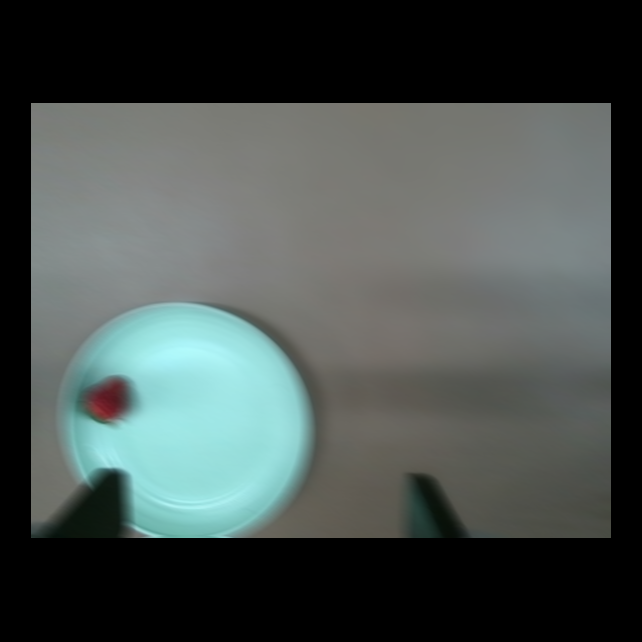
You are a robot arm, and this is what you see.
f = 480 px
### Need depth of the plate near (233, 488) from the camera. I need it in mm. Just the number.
401

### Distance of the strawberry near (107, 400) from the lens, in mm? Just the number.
371

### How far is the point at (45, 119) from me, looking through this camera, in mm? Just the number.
374

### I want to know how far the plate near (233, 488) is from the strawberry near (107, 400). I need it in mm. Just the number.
127

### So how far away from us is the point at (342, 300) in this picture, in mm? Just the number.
392

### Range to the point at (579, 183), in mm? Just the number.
382

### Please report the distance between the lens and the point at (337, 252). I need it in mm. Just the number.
387

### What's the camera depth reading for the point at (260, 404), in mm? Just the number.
396

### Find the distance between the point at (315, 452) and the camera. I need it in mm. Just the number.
405

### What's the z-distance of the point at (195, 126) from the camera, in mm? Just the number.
376

